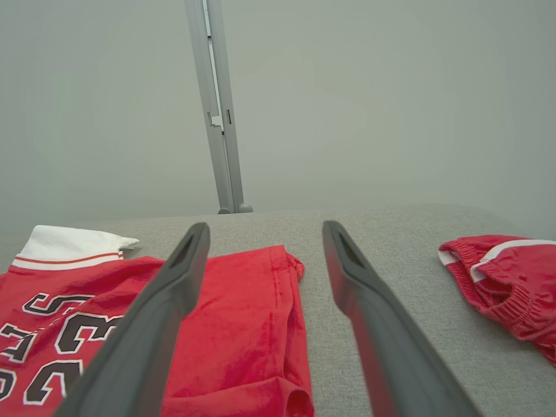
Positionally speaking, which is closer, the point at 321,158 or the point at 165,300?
the point at 165,300

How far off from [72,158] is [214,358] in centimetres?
78.7

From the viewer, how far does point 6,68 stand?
64.2 cm

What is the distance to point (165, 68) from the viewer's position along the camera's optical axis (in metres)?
0.657

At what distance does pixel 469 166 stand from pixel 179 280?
0.884 m

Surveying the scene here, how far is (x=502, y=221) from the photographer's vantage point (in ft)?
1.505

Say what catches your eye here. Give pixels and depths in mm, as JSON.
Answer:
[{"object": "jersey", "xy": [244, 324], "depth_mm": 252}]

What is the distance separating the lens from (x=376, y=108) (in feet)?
2.340

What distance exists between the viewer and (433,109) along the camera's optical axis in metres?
0.715

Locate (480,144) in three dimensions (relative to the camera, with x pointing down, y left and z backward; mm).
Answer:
(-162, -513, -750)

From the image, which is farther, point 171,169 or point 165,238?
point 171,169

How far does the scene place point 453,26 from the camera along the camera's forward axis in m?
0.638

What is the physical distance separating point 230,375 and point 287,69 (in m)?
0.653

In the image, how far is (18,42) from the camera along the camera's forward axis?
61.9 centimetres

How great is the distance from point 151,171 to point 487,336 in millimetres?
769

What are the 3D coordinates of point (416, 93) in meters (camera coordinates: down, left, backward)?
(-0.274, -0.329, -0.699)

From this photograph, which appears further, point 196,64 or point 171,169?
point 171,169

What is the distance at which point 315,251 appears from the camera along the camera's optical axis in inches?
14.67
